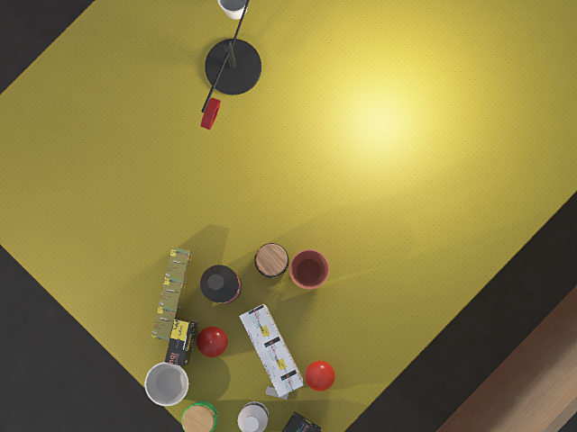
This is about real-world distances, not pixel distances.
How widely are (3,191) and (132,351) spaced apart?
0.444 m

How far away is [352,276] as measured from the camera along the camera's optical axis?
280.5cm

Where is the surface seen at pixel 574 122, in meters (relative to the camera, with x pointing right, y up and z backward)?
(0.618, 0.201, -2.829)

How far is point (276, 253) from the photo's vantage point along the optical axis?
2.714m

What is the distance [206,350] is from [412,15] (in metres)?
0.849

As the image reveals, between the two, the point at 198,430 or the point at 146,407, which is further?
the point at 146,407

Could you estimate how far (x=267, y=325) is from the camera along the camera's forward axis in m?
2.497

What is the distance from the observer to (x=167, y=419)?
3603mm

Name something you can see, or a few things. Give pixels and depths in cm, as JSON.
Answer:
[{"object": "jar", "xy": [271, 260], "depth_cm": 271.3}]

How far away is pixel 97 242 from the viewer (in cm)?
281.4

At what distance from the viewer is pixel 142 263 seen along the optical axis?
2.810 meters

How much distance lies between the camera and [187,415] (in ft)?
8.763

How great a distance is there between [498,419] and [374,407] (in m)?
0.666

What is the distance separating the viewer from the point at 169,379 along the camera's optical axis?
2.785 m

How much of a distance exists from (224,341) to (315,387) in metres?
0.213

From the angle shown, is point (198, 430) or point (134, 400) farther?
point (134, 400)

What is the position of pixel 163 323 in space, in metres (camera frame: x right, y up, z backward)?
(-0.259, -0.223, -2.716)
